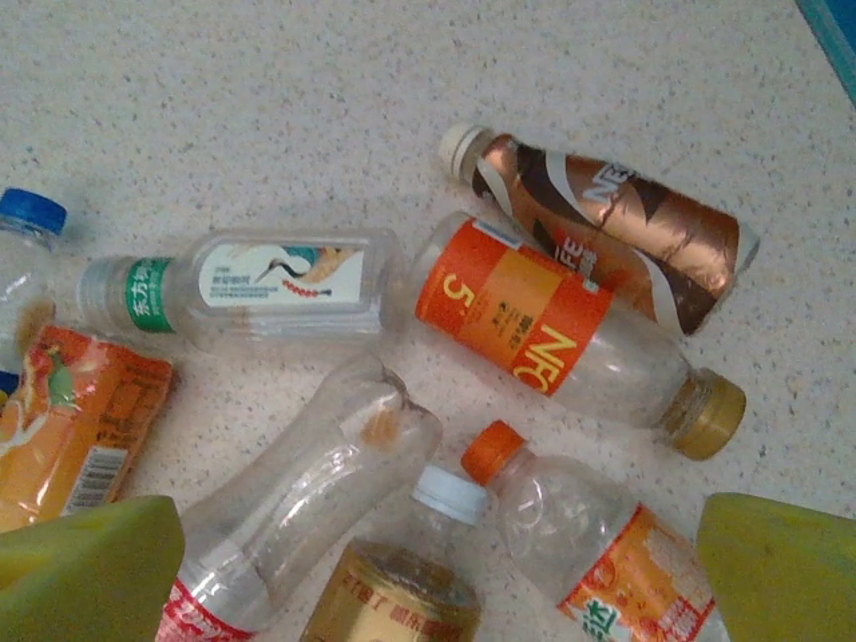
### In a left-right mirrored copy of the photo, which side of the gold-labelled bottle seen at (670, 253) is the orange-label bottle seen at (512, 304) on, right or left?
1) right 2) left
1)

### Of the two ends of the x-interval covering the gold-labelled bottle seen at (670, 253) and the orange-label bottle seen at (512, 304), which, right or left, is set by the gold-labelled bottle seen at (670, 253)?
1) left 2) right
2)

